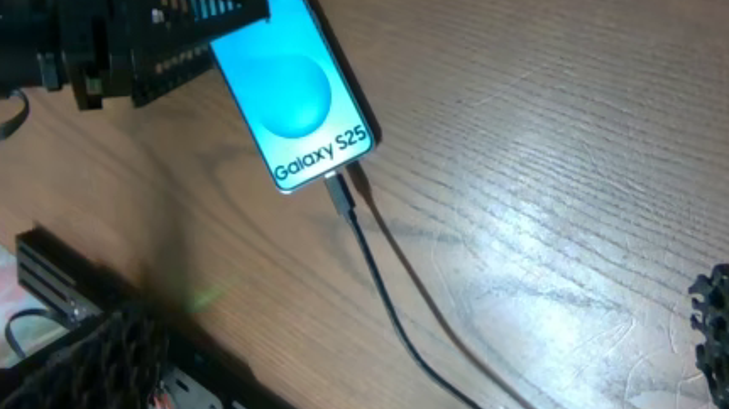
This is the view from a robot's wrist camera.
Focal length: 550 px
Question: Find the left/right offset of the phone at (278,63) relative to the tips of the gripper.
Answer: left 8 centimeters

Question: Tell me the along-axis distance from the gripper's tips to the phone at (278,63).
Answer: 24 centimeters

